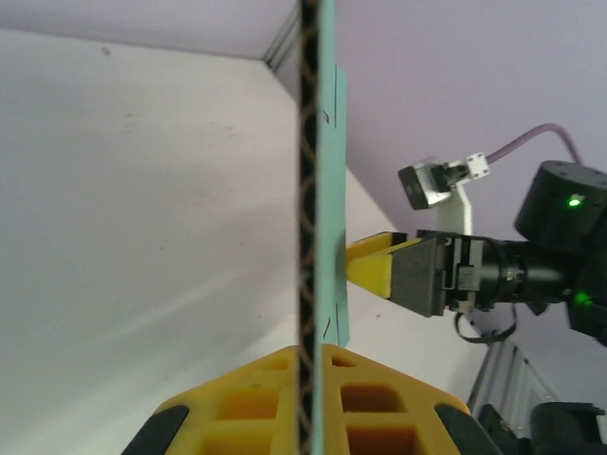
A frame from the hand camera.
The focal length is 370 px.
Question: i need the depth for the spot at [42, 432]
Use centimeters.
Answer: I'd estimate 25 cm.

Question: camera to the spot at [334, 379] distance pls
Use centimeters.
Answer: 7 cm from the camera.

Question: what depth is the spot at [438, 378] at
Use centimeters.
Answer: 53 cm from the camera.

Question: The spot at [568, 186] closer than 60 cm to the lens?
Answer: yep

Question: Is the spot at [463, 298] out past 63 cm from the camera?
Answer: nope

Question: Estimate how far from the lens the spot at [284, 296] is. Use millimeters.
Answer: I'd estimate 447 mm.

